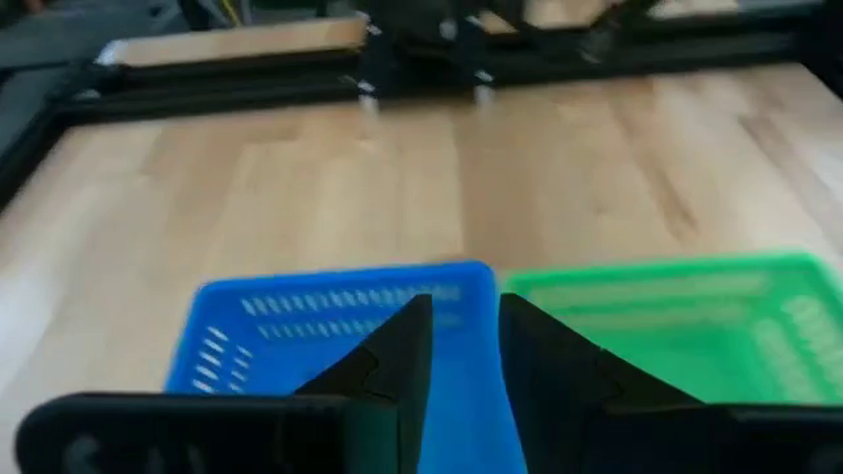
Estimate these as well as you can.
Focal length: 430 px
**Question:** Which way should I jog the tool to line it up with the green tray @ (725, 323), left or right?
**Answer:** Right

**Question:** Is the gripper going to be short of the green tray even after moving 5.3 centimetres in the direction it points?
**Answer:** Yes

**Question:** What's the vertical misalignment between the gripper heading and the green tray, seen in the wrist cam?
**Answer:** 6.7 centimetres down

